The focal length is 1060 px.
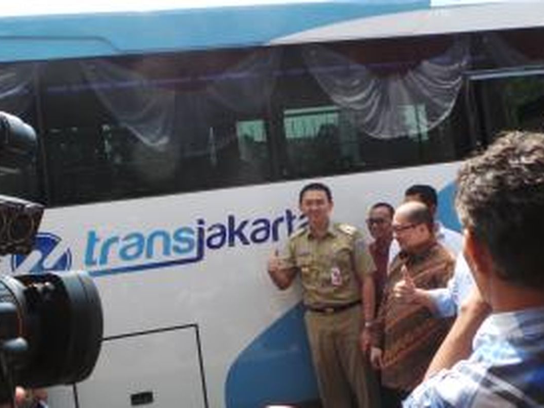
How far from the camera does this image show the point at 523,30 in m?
8.58

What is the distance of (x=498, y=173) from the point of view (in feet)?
6.43

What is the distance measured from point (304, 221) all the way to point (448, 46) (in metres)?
1.94

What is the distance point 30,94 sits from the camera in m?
7.13

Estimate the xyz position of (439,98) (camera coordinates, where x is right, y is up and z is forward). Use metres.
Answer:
(1.32, 0.83, 8.32)

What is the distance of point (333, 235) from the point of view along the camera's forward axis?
299 inches

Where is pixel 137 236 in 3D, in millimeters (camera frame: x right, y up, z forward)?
(-908, -219, 7175)

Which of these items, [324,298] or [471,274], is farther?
[324,298]

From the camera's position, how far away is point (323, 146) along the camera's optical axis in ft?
25.7

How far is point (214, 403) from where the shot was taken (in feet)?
24.0

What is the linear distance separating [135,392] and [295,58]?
272 centimetres

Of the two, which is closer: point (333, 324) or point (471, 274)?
point (471, 274)

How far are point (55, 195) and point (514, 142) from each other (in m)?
5.41

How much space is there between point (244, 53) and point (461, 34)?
1840 millimetres

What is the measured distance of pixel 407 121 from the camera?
8.24 m

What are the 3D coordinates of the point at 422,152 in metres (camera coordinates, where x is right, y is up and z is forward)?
(1.17, 0.40, 8.18)

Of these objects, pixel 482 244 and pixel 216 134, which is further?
pixel 216 134

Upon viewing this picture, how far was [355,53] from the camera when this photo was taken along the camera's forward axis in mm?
8079

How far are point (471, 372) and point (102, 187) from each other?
545 cm

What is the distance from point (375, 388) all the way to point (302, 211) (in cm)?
139

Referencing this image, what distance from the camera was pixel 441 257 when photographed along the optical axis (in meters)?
5.76
